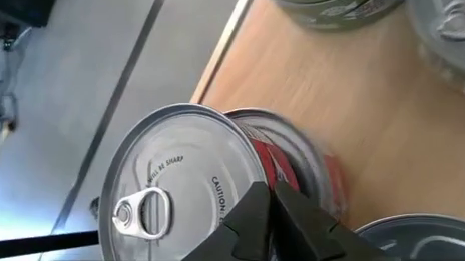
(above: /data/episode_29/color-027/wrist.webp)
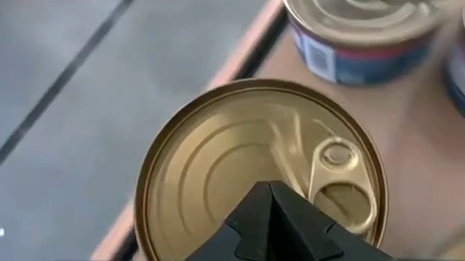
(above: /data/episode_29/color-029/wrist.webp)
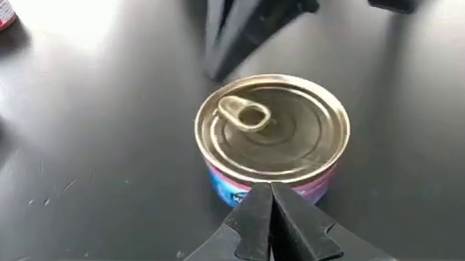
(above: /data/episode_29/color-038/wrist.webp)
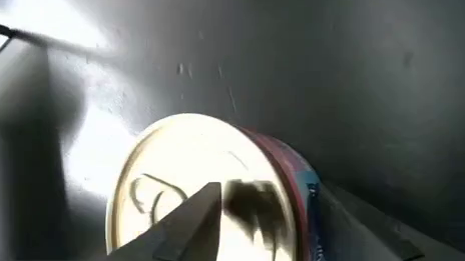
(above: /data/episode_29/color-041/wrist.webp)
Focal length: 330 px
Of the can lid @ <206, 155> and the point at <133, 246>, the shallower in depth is the point at <133, 246>.
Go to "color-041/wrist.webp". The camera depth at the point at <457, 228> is 0.10 m.
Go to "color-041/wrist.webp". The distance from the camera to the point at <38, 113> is 0.27 m.
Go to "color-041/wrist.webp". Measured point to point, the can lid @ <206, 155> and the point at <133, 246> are 0.05 m apart.
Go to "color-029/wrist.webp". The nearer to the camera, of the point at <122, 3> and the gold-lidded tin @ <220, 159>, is the gold-lidded tin @ <220, 159>.
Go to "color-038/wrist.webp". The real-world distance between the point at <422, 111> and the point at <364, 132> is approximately 0.05 m.
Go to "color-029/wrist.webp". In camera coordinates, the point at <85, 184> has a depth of 1.35 m.
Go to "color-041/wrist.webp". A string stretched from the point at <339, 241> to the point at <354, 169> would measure 0.05 m.
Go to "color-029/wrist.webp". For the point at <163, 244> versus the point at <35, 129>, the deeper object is the point at <35, 129>.
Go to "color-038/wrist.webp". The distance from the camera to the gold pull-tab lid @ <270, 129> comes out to 0.17 m.
